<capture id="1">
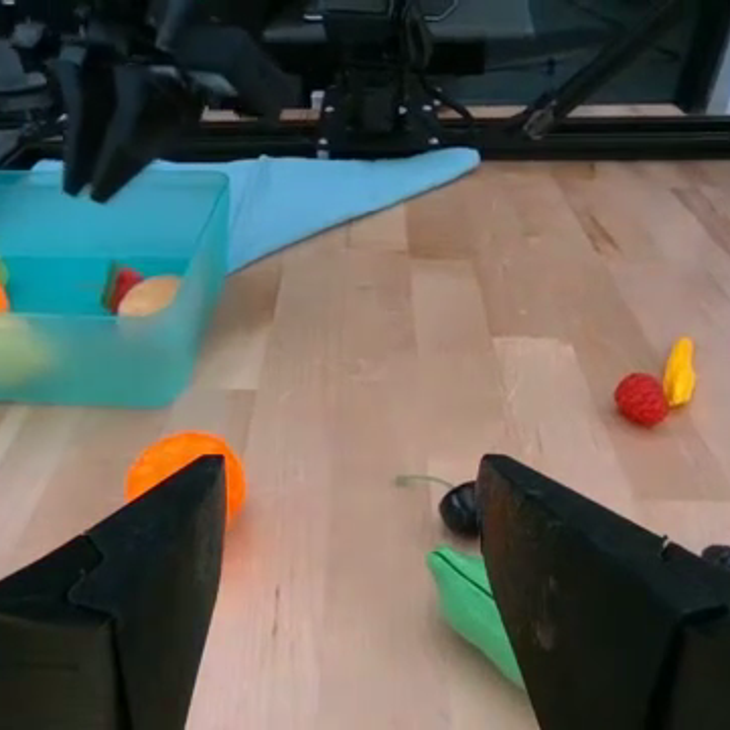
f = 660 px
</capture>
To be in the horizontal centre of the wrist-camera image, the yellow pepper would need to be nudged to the left.
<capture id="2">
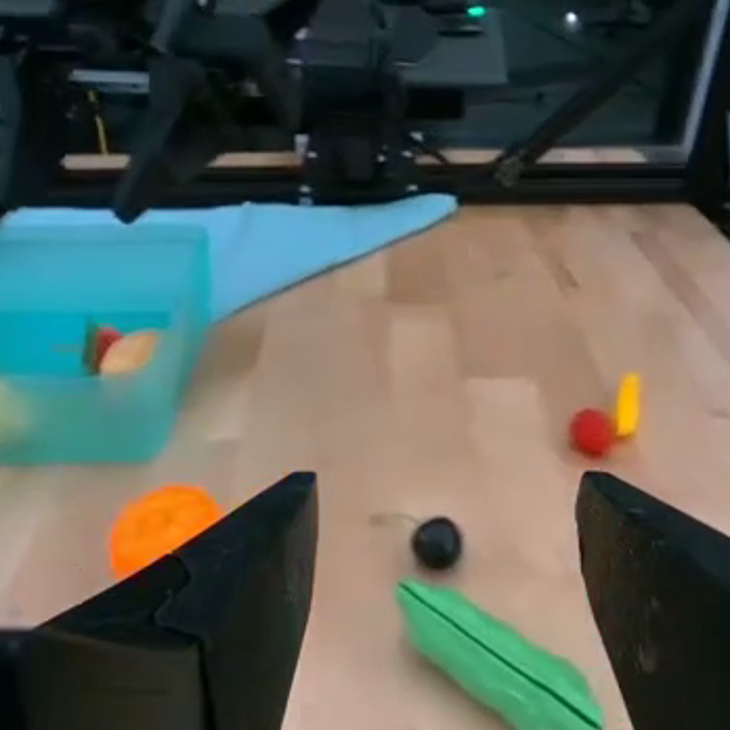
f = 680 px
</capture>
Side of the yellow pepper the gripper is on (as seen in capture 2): left
